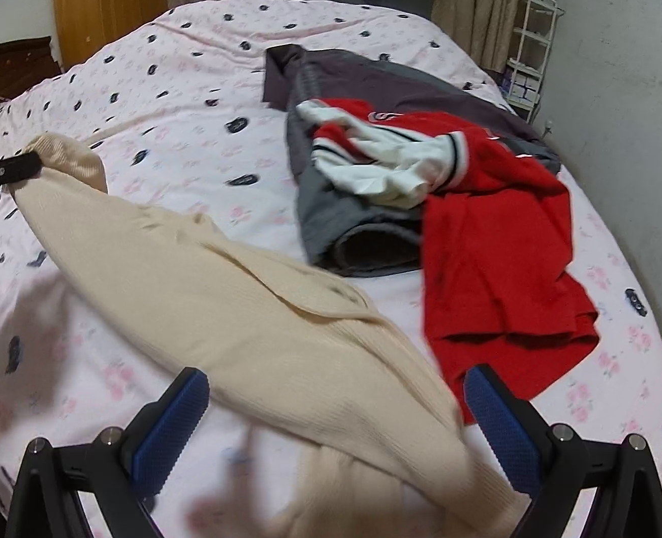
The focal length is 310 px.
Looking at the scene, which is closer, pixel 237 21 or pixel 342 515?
pixel 342 515

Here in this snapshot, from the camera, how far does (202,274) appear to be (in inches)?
6.62

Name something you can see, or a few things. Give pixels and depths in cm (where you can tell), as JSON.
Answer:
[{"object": "white wall", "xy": [648, 114]}, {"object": "grey garment", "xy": [361, 90], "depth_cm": 36.4}, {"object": "pink patterned bed", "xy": [183, 79], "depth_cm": 60.8}, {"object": "cream knit sweater", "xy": [264, 301], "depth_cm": 16.3}]

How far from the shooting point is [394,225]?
20.5 centimetres

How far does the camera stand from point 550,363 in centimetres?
15.3

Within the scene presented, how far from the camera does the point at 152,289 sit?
6.30 inches

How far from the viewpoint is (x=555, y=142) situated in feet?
4.097

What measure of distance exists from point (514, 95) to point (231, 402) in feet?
6.523

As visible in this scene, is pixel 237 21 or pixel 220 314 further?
pixel 237 21

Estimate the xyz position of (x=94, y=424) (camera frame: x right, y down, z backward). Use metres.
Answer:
(-0.150, 0.096, -0.135)

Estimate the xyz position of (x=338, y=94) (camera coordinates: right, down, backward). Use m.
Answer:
(0.009, -0.229, -0.361)

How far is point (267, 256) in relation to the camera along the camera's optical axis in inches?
7.28

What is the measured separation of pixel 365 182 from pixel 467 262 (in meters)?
0.090

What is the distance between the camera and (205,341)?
0.484 feet

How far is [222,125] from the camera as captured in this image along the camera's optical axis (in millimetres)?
389

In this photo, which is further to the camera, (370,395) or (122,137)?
(122,137)

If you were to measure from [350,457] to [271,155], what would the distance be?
1.034ft

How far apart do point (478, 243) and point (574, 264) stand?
12.1 cm
